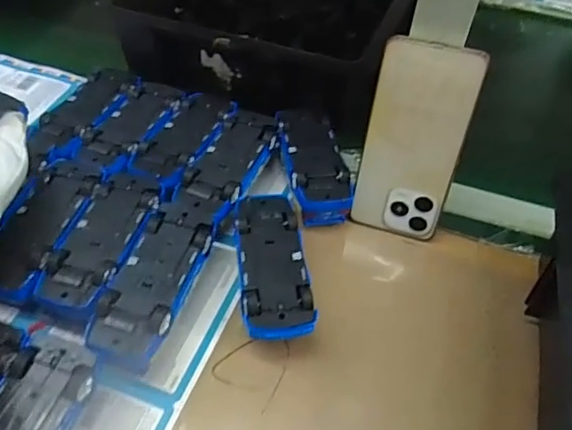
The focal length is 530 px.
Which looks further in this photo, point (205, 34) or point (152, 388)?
point (205, 34)

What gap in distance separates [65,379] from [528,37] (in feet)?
3.984

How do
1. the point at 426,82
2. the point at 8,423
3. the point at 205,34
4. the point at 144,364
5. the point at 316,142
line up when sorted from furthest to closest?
1. the point at 205,34
2. the point at 316,142
3. the point at 426,82
4. the point at 144,364
5. the point at 8,423

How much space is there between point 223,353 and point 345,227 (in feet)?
0.522

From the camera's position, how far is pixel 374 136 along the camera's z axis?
0.441 meters

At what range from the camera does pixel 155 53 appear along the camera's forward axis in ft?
1.917

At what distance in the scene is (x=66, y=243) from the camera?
40.8 cm

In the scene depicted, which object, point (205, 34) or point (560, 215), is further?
point (205, 34)

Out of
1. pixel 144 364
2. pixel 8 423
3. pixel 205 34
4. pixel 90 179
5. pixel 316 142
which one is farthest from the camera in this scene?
pixel 205 34

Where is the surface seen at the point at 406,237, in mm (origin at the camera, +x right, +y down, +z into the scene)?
(107, 20, 476)

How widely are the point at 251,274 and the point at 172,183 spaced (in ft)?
0.393

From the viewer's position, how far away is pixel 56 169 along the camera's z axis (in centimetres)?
45.7

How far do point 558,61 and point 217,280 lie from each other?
109.1 cm

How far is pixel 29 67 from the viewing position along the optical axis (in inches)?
25.13

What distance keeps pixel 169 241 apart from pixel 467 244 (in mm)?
253

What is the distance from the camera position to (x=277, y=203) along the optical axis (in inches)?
17.59

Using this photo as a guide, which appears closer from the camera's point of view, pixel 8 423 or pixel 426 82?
pixel 8 423

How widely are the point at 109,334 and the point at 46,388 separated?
5.0 cm

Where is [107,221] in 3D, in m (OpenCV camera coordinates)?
(-0.141, 0.005, 0.421)

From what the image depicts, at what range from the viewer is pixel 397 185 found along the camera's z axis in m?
0.454

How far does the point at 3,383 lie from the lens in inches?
13.07

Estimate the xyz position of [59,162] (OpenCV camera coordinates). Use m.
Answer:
(-0.197, -0.046, 0.465)

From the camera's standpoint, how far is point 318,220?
47.4 cm
